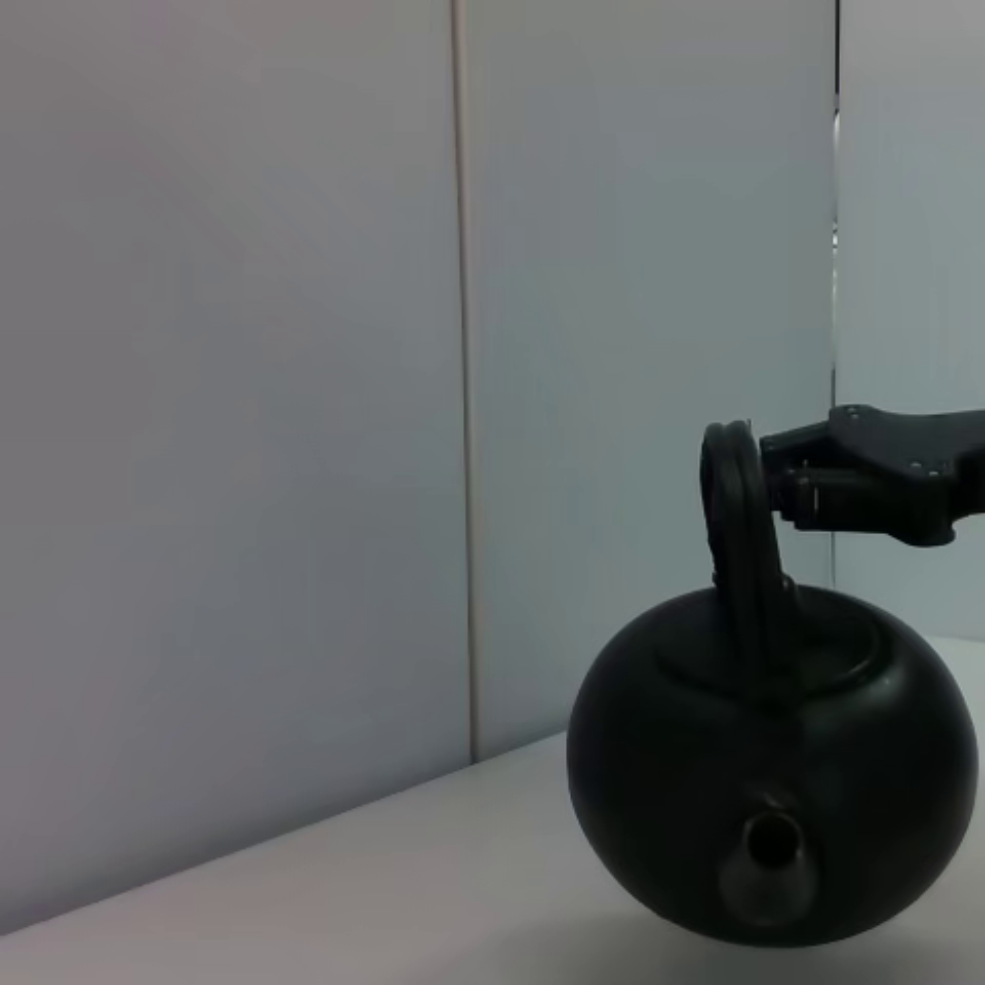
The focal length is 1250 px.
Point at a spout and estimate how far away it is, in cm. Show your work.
Position in the image: (768, 871)
Endpoints: (769, 811), (769, 926)
Size in pixels = 926 - 811 = 115 px
Real size ~ 3.3 cm
Depth = focal length * real size / size in pixels = 1250 * 3.3 / 115 = 35.9 cm
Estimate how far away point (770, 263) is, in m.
0.861
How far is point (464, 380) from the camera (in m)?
0.636
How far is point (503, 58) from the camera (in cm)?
64.4
